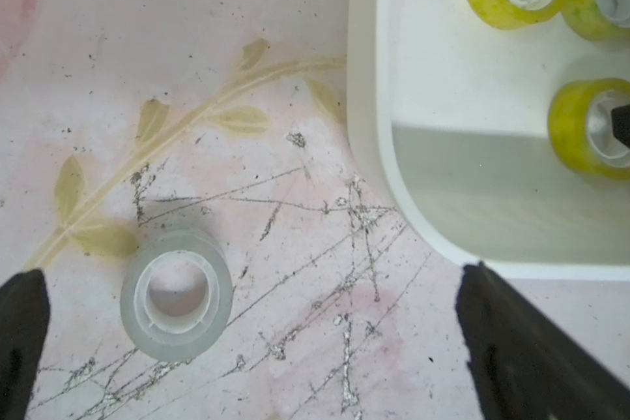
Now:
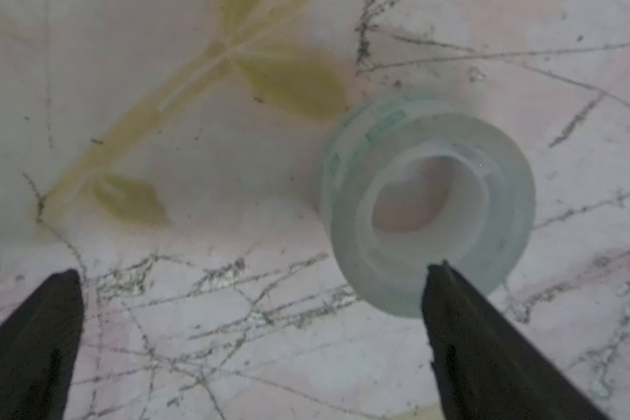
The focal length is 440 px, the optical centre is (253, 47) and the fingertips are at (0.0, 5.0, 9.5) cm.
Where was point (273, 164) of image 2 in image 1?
[101, 290]
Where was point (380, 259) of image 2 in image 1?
[158, 330]
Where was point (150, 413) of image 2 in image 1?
out of view
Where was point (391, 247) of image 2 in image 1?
[173, 324]
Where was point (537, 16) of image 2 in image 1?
[230, 171]
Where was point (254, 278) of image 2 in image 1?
[102, 370]
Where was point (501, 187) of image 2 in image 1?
[212, 272]
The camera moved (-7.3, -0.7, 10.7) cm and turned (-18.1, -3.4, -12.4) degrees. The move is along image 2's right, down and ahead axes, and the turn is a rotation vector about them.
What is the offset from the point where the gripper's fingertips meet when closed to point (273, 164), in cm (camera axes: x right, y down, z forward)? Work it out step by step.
In image 1: (101, 290)
Lens distortion: small
With the camera's turn undone = (101, 290) rotated by (18.1, 3.4, 12.4) degrees = (114, 99)
Parallax in x = 114 - 273 = -159 px
Pixels from centre = 114 - 253 = -139 px
Depth = (focal length * move right - pixels from centre * move ahead) / parallax = (440 * (-7.3) - (-139) * 10.7) / (-159) = (-3212 - (-1487.3)) / (-159) = -1724.7 / (-159) = 10.8 cm
Right of the camera ~ 0.5 cm
Down from the camera ~ 2.7 cm
From the fingertips = (right, down, depth) - fingertips = (0.5, 2.7, 10.8) - (0.0, 5.0, 9.5) = (0.5, -2.3, 1.3) cm
Between the fingers? no
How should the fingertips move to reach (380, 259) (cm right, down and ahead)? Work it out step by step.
In image 1: (158, 330)
Lens distortion: small
With the camera's turn undone = (158, 330) rotated by (18.1, 3.4, 12.4) degrees = (158, 141)
Parallax in x = 158 - 380 = -222 px
Pixels from centre = 158 - 253 = -95 px
Depth = (focal length * move right - pixels from centre * move ahead) / parallax = (440 * (-7.3) - (-95) * 10.7) / (-222) = (-3212 - (-1016.5)) / (-222) = -2195.5 / (-222) = 9.9 cm
Right of the camera ~ 2.9 cm
Down from the camera ~ 4.4 cm
From the fingertips = (right, down, depth) - fingertips = (2.9, 4.4, 9.9) - (0.0, 5.0, 9.5) = (2.9, -0.6, 0.4) cm
Between the fingers? maybe
